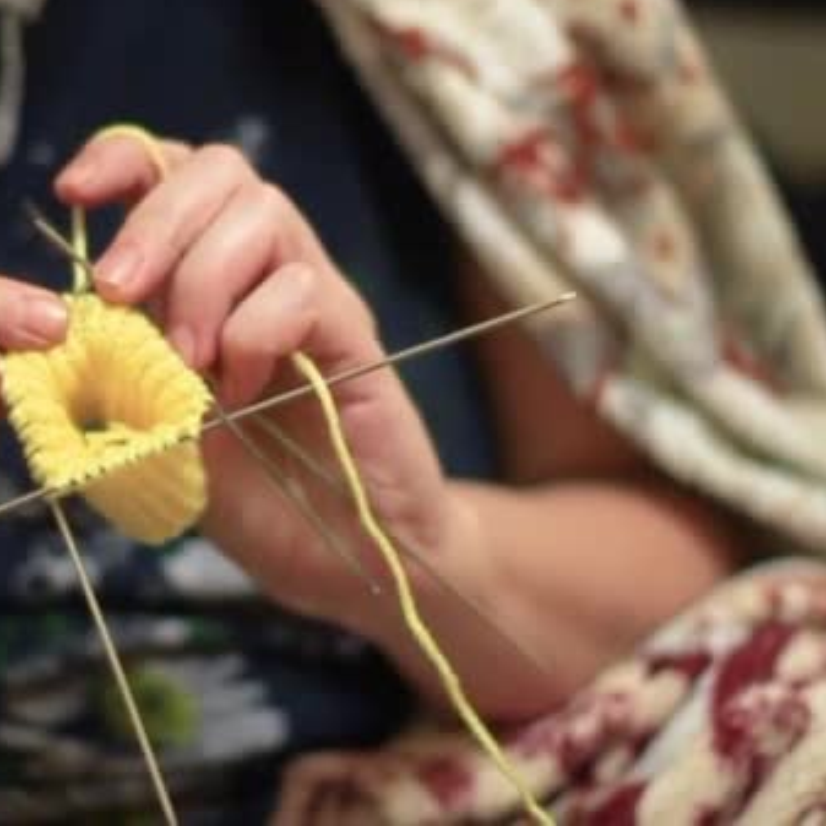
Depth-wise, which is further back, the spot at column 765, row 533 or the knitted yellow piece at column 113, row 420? the spot at column 765, row 533
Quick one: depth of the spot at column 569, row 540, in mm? about 965 mm
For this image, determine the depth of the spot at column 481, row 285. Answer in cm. about 101.3 cm
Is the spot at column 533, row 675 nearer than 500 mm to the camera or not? no
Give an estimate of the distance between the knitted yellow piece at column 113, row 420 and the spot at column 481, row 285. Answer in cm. about 26.7 cm
